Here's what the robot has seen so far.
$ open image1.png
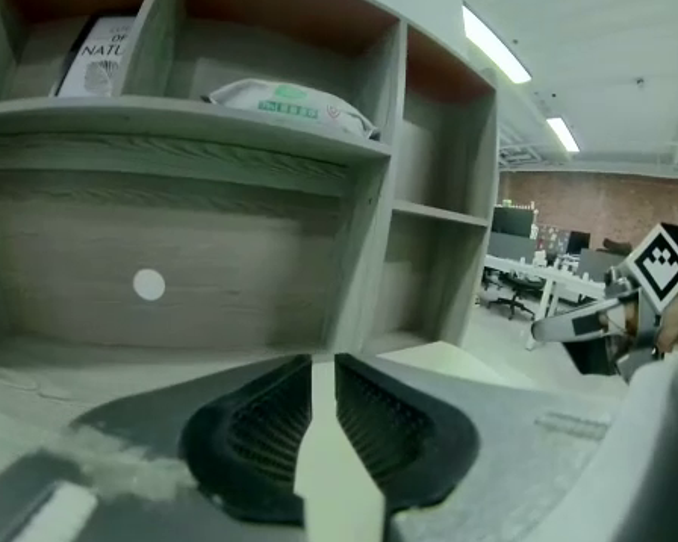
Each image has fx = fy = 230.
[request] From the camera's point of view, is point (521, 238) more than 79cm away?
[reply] Yes
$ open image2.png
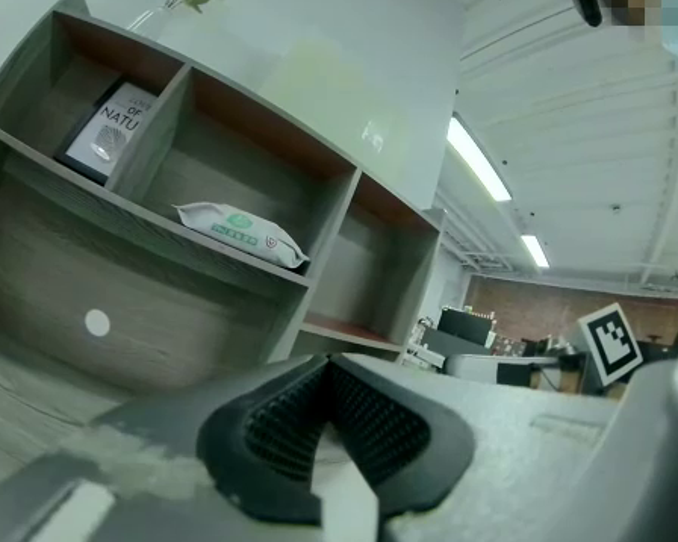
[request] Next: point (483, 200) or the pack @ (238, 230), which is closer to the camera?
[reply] The pack @ (238, 230)
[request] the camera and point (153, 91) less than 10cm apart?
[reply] No
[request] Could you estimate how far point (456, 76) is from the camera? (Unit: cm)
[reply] 71.4cm
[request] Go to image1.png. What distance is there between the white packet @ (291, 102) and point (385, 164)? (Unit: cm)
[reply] 13.6cm
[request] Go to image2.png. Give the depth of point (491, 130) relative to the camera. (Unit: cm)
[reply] 170.5cm
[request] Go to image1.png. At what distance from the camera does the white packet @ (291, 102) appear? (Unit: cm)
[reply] 20.2cm
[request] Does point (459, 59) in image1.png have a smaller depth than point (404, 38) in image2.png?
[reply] Yes
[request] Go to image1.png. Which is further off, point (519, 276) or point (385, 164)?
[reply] Point (519, 276)
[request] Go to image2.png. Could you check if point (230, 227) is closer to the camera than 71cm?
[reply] Yes
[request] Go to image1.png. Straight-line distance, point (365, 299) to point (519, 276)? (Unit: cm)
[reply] 327.8cm
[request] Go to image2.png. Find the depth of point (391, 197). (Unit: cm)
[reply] 42.3cm
